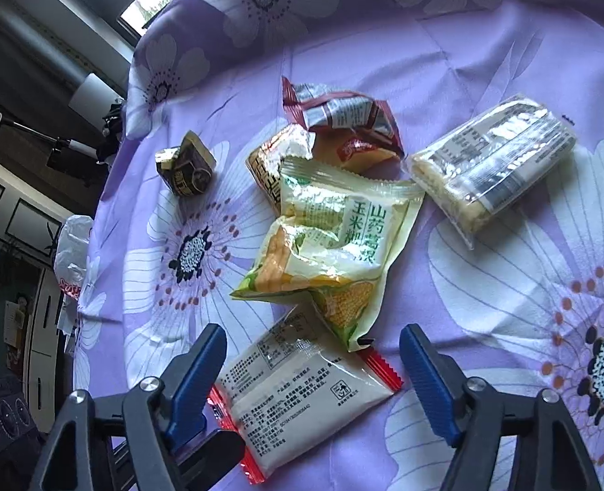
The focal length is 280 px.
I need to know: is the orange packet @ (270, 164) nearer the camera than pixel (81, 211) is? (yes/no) Yes.
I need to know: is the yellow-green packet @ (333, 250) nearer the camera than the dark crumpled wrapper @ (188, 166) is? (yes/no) Yes.
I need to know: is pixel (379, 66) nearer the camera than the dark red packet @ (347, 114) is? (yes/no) No.
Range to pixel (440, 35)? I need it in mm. 192 mm.
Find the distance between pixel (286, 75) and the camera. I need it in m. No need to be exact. 0.28 m.
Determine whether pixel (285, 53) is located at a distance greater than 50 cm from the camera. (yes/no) No.
